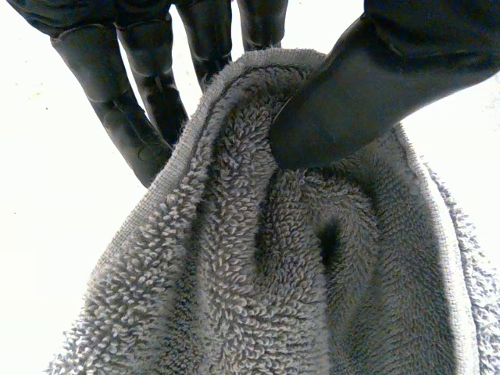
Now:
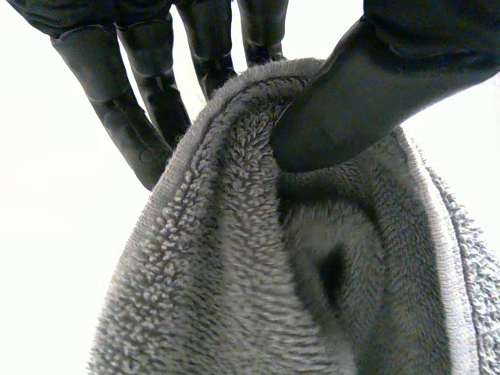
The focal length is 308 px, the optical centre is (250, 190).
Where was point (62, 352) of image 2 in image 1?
[45, 314]
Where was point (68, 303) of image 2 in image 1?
[50, 267]
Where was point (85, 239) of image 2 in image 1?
[66, 204]
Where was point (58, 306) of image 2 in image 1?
[41, 270]
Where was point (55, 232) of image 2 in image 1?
[36, 197]
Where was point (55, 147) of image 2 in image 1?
[33, 110]
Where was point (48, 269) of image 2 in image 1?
[29, 234]
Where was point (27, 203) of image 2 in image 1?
[5, 167]
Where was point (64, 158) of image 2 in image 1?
[43, 122]
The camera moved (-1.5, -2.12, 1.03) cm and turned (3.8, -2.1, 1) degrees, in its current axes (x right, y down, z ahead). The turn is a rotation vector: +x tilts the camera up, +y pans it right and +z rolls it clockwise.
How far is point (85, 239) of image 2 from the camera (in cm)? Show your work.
Match in image 1: (66, 204)
Lens distortion: small
With the camera's turn undone = (66, 204) rotated by (-3.8, 2.1, -1) degrees = (80, 227)
Parallax in y = 227 - 239 = -12 px
Pixels from centre = 227 - 190 = 37 px
Depth = (focal length * move down - pixels from centre * move ahead) / parallax = (308 * (-2.12) - 37 * 1.03) / (-12) = (-652.96 - 38.11) / (-12) = -691.07 / (-12) = 57.6 cm
